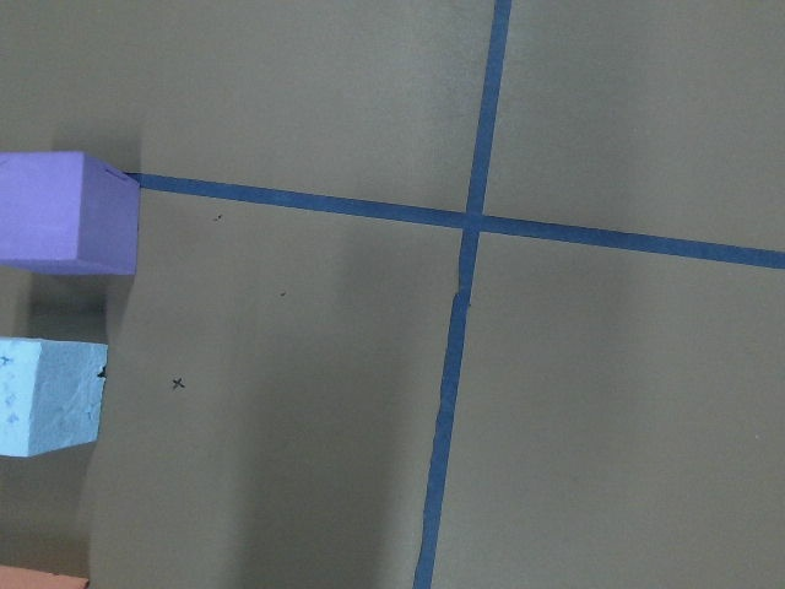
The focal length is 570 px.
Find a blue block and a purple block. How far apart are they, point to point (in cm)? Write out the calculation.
Blue block: at (50, 381), depth ≈ 30.7 cm
Purple block: at (69, 207), depth ≈ 30.3 cm
Offset across the image ≈ 9.4 cm
Depth offset = 30.7 - 30.3 = 0.4 cm
Distance = √(offset across the image² + depth offset²) = √(9.4² + 0.4²) = 9.4 cm
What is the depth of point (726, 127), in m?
0.341
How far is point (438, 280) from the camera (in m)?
0.345
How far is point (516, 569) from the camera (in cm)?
32.5
